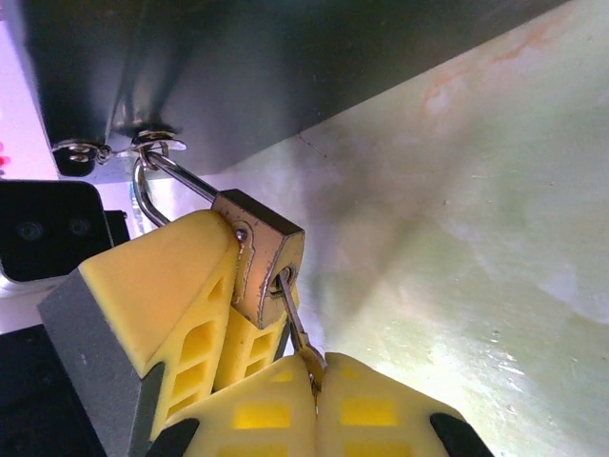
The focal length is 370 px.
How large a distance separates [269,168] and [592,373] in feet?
0.458

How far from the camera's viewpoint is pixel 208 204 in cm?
26.3

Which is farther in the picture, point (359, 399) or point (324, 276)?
point (324, 276)

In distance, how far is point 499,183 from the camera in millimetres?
84

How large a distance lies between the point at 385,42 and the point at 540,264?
5.7cm

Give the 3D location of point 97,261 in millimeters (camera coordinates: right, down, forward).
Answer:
(-52, 8, 91)

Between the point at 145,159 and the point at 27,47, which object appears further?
the point at 145,159

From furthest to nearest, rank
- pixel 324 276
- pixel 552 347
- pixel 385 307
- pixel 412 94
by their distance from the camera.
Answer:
pixel 324 276
pixel 385 307
pixel 412 94
pixel 552 347

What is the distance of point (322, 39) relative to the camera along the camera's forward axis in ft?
0.227

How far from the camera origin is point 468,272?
0.094 metres

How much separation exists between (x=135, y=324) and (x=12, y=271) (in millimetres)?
80

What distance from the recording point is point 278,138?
156 millimetres

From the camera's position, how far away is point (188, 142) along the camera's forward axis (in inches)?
5.39

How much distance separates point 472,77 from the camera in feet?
0.279

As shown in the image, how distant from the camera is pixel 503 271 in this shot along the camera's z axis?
0.086 m

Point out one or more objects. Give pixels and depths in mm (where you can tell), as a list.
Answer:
- key [295,328]
- padlock [265,259]: 91 mm

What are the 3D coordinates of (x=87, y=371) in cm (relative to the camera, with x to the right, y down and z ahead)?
(-5.8, 3.7, 9.6)

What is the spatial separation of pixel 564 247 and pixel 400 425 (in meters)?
0.049
